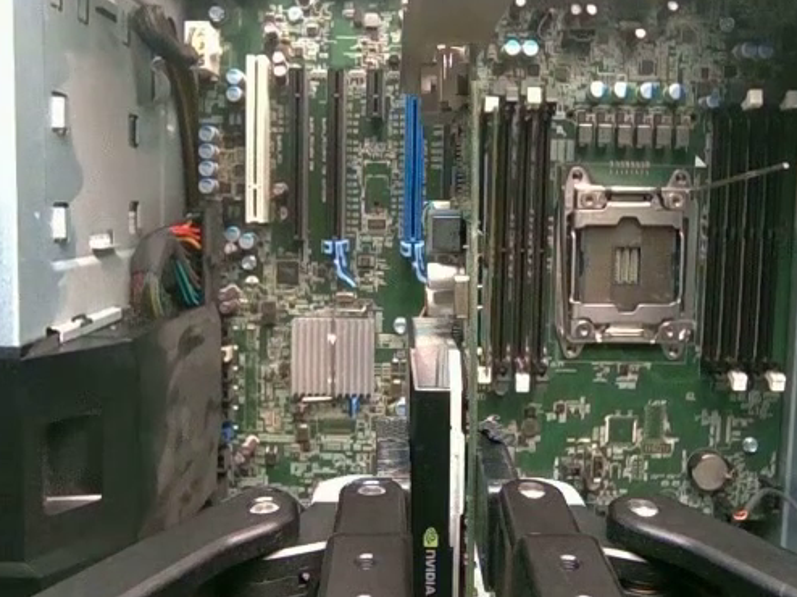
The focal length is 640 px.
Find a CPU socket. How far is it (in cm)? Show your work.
Position in the image: (628, 239)
Edges: (623, 344), (628, 188)
Size in the image = √((628 - 623)² + (344 - 188)²) = 156 px
Physical size ≈ 8.4 cm
Distance from the camera = focal length · physical size / size in the image = 640 · 8.4 / 156 = 34.5 cm
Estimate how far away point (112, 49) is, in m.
0.259
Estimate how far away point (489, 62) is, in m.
0.337
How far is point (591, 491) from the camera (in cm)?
35.0
